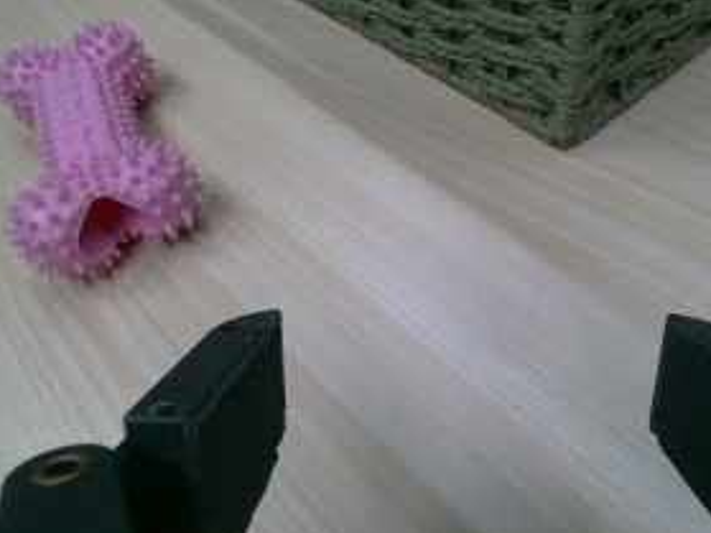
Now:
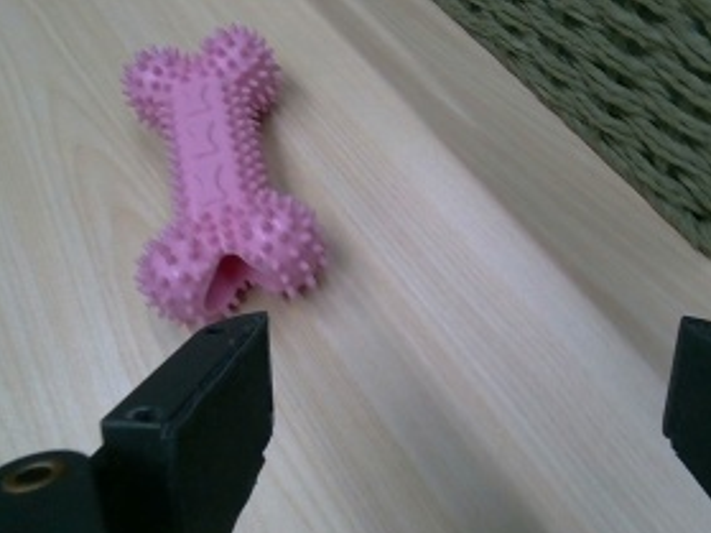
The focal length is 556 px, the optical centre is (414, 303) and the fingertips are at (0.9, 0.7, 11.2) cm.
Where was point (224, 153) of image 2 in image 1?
[93, 117]
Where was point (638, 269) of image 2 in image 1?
[500, 168]
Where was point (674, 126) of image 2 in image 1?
[499, 28]
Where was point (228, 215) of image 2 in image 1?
[97, 163]
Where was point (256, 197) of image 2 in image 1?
[124, 144]
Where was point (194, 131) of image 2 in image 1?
[65, 105]
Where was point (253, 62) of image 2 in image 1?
[122, 48]
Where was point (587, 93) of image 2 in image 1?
[430, 29]
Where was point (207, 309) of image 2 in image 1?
[85, 255]
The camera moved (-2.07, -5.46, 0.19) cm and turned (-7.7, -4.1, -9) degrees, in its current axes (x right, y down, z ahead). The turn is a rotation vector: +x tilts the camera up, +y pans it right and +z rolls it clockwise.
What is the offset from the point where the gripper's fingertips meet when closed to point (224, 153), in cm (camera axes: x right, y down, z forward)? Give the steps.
Same point in image 1: (93, 117)
Lens distortion: small
Without the rotation = (93, 117) rotated by (7.7, 4.1, 9) degrees = (165, -9)
Disparity in y = -9 − 153 = -162 px
Pixels from centre = -9 − 303 = -312 px
Depth = (focal length × move down − pixels from centre × move ahead) / disparity = (556 × (-5.46) − (-312) × 0.19) / (-162) = (-3035.76 − (-59.28)) / (-162) = -2976.48 / (-162) = 18.4 cm
Right of the camera = (x − centre x) × depth / focal length = (224 − 414) × 18.4 / 556 = -6.3 cm
Down from the camera = (y − centre y) × depth / focal length = (153 − 303) × 18.4 / 556 = -5.0 cm
From the fingertips = (right, down, depth) − fingertips = (-6.3, -5.0, 18.4) − (0.9, 0.7, 11.2) = (-7.2, -5.7, 7.2) cm
Is that point where the fingertips would close? no
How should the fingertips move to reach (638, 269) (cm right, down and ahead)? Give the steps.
Same point in image 1: (500, 168)
Lens distortion: small
Without the rotation = (500, 168) rotated by (7.7, 4.1, 9) degrees = (573, 103)
Disparity in y = 103 − 269 = -166 px
Pixels from centre = 103 − 303 = -200 px
Depth = (focal length × move down − pixels from centre × move ahead) / disparity = (556 × (-5.46) − (-200) × 0.19) / (-166) = (-3035.76 − (-38)) / (-166) = -2997.76 / (-166) = 18.1 cm
Right of the camera = (x − centre x) × depth / focal length = (638 − 414) × 18.1 / 556 = 7.3 cm
Down from the camera = (y − centre y) × depth / focal length = (269 − 303) × 18.1 / 556 = -1.1 cm
From the fingertips = (right, down, depth) − fingertips = (7.3, -1.1, 18.1) − (0.9, 0.7, 11.2) = (6.4, -1.8, 6.9) cm
Is that point where the fingertips would close? no
